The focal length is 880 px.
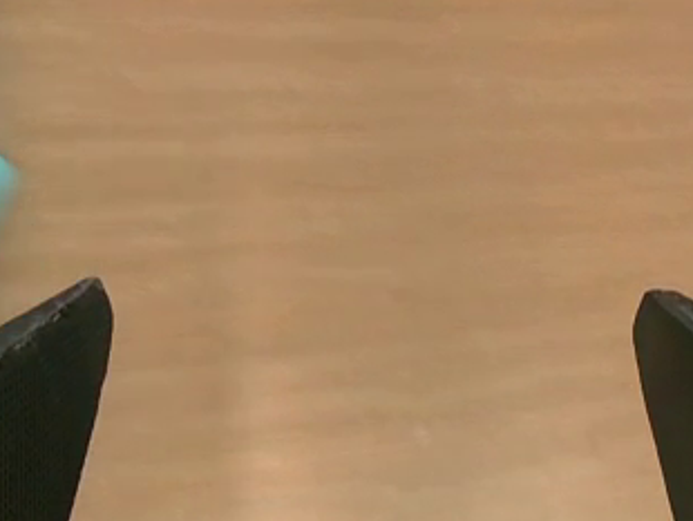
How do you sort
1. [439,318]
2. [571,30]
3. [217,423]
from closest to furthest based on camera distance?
[217,423], [439,318], [571,30]

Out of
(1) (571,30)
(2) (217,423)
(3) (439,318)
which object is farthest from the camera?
(1) (571,30)

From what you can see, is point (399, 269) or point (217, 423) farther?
point (399, 269)

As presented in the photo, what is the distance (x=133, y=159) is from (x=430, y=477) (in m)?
0.197

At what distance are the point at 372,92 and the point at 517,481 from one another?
7.92 inches

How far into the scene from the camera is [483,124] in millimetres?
452

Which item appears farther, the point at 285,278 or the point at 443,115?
the point at 443,115

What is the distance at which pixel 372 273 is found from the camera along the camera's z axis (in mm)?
419

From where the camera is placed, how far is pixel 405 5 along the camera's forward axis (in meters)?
0.457

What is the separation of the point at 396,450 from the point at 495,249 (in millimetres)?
110

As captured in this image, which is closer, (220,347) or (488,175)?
(220,347)

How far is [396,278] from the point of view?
421 mm

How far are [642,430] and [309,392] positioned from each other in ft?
0.553

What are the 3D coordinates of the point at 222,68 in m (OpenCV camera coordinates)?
(-0.060, -0.093, 0.423)

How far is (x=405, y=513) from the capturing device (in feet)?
1.304

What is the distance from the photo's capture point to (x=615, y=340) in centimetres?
44.2

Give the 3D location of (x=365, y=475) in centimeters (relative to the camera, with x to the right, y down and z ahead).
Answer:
(0.9, 9.4, 39.7)

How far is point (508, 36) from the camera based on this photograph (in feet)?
1.533

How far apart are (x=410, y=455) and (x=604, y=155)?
0.192 meters

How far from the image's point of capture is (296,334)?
40.4cm

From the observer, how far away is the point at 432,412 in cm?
41.1

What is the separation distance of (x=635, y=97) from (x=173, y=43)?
0.830 feet

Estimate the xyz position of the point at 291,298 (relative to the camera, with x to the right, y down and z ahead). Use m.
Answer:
(-0.024, 0.017, 0.407)
